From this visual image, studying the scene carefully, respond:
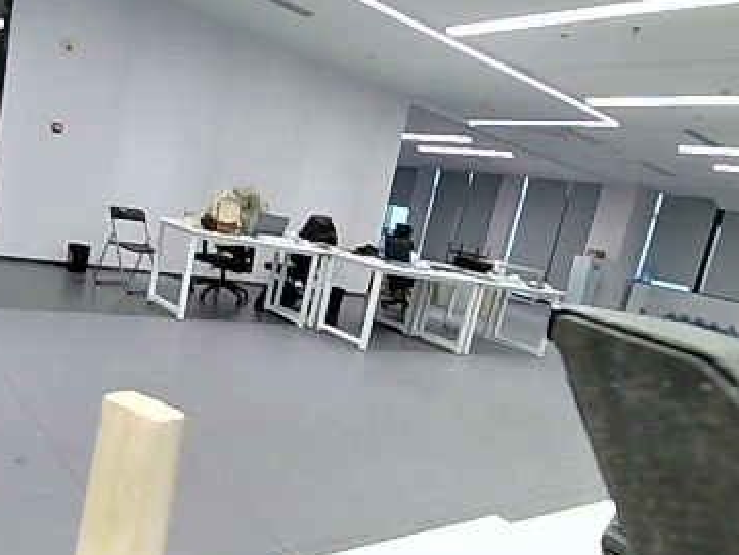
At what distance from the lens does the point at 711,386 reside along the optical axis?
6.8 centimetres

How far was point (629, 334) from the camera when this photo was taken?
81mm

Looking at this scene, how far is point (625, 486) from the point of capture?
8.3 centimetres

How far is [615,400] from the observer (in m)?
0.084

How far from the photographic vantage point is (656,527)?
0.077m
